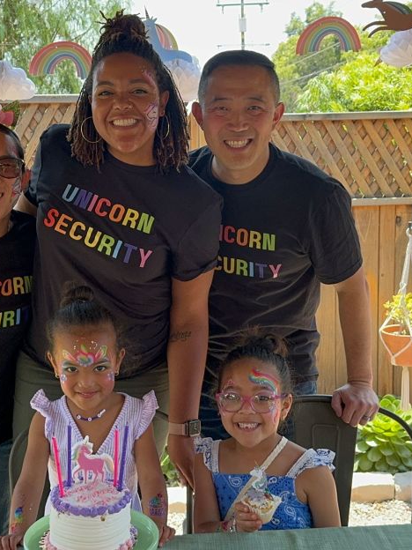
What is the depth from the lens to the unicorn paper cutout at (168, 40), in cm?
270.3
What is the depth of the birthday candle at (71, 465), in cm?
178.9
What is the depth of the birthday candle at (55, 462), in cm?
178.8
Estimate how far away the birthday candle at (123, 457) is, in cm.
180.7
